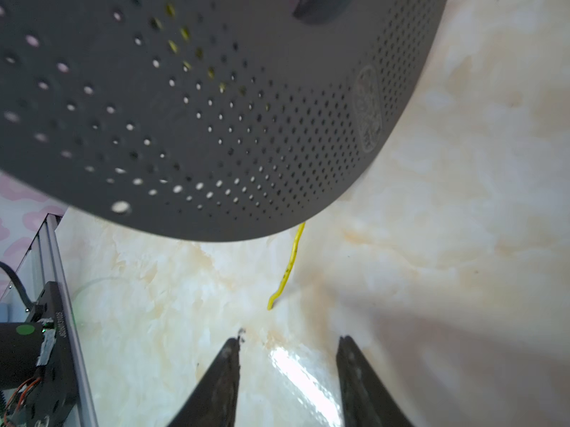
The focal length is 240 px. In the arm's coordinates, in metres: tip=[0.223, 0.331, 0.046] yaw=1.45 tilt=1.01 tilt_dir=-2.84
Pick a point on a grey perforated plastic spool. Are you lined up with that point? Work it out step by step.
Grey perforated plastic spool: at (207, 141)
Going straight down, the gripper lands at: (325, 345)
Gap right in the image ≈ 0.011 m (as if seen from straight overhead; perspective puts the point's pixel left of the landing spot)
Gap up in the image ≈ 0.053 m
Image right, in the arm's axes = (cos(yaw), sin(yaw)) = (cos(1.45), sin(1.45)) = (0.121, 0.993)
Image up, in the arm's axes = (-sin(yaw), cos(yaw)) = (-0.993, 0.121)
Move = gap right × image right + gap up × image up = 0.011 × (0.121, 0.993) + 0.053 × (-0.993, 0.121) = (-0.051, 0.017) m
New position = tip + move = (0.223, 0.331) + (-0.051, 0.017) = (0.172, 0.348) m
Distance to move = √((-0.051)² + 0.017²) = 0.054 m
Lined up (within 0.02 m)? 0.054 ≥ 0.02, so no
